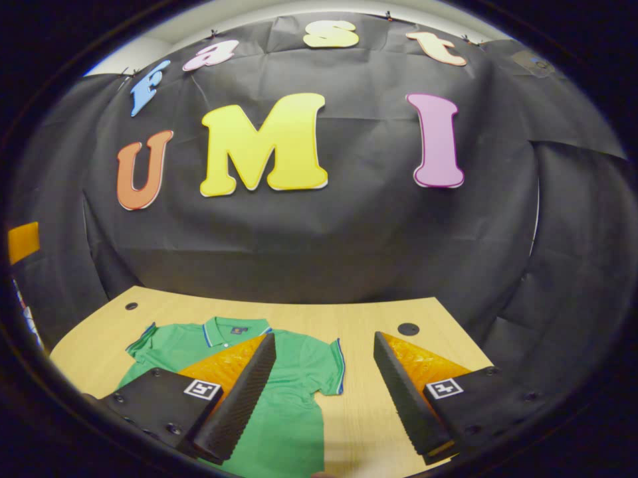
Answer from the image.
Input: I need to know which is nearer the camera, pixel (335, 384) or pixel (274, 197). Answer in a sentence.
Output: Pretty sure it's pixel (335, 384).
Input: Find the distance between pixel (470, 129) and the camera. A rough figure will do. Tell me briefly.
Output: 430 mm, roughly.
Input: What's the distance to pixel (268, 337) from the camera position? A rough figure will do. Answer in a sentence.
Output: I'd say 135 mm.
